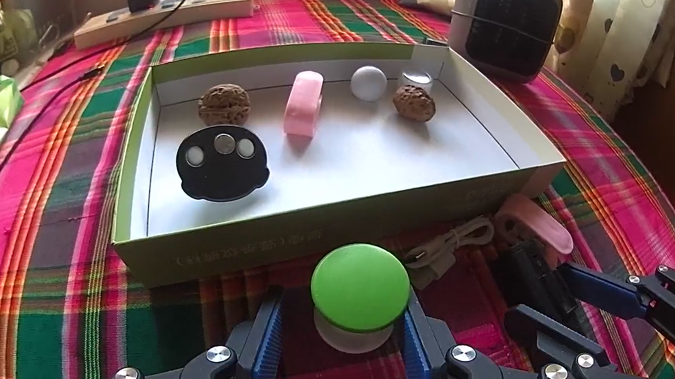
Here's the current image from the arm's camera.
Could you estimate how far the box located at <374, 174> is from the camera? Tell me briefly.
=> 17.9 cm, roughly.
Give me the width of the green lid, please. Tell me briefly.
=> About 3.3 cm.
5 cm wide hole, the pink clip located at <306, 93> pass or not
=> Yes.
